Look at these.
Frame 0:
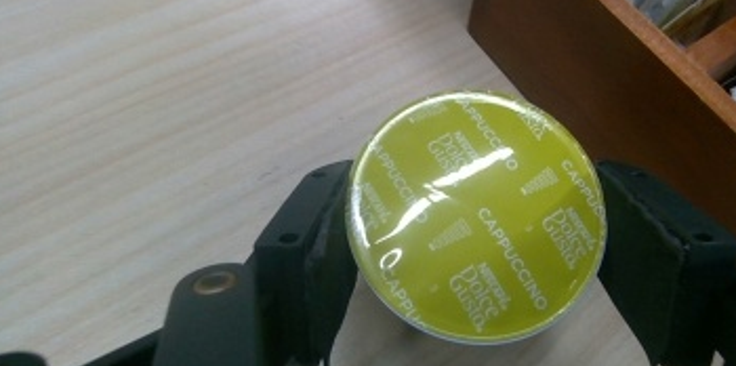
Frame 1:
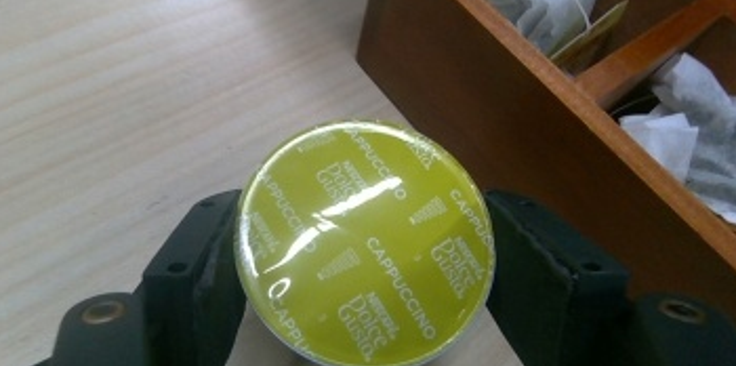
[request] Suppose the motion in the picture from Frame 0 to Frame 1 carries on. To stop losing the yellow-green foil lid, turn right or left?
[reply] left
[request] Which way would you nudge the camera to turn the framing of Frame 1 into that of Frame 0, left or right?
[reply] left
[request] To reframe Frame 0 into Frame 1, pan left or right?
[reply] right
